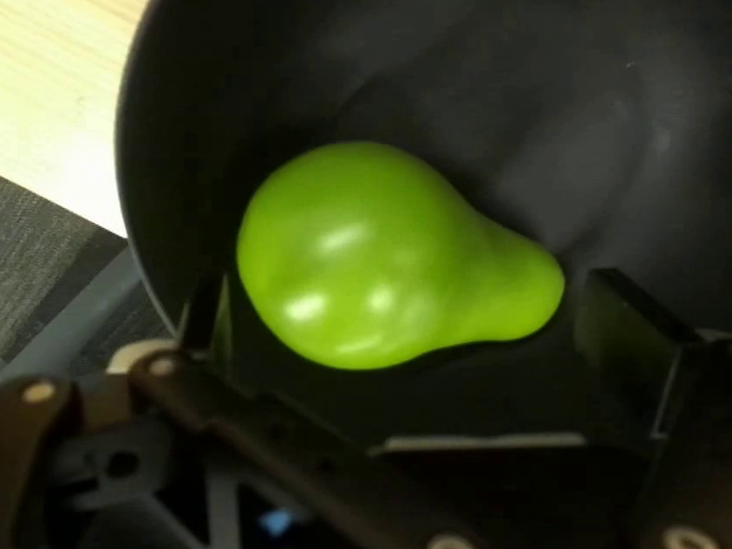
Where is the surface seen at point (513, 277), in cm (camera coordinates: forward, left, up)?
(20.1, -4.5, -0.1)

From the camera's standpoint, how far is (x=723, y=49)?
17.7cm

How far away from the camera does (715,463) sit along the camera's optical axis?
86 mm

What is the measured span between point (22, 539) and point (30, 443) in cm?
1.6

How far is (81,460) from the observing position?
0.306ft

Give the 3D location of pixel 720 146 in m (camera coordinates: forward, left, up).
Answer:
(0.189, -0.099, 0.036)

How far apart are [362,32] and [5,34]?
13.8cm

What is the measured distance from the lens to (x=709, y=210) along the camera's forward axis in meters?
0.196

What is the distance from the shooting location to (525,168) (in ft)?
0.679

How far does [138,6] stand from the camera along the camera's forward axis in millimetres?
211

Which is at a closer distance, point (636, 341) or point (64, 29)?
point (636, 341)

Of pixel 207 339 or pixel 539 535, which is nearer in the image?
pixel 539 535

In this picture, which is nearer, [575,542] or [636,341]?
[575,542]

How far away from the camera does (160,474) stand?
0.322 feet

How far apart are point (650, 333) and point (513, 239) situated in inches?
2.98

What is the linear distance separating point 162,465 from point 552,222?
0.506 feet

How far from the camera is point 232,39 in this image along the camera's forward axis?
167 millimetres

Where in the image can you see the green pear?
(378, 267)
